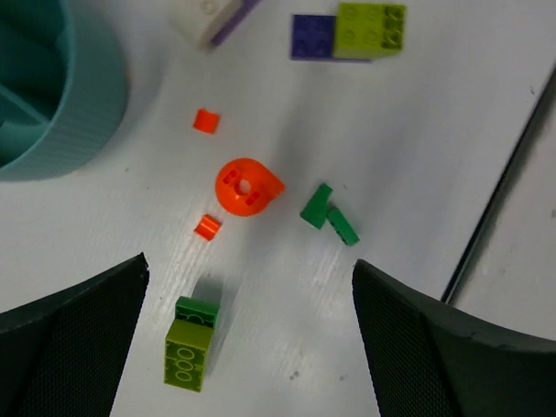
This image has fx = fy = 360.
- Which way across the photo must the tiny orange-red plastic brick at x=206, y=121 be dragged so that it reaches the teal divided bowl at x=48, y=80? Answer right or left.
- left
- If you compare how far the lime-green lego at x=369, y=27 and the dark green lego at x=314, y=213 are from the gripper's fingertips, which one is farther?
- the lime-green lego
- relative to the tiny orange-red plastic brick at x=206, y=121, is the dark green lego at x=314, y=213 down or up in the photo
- down
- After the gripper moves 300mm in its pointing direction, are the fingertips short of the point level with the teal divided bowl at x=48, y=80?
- no
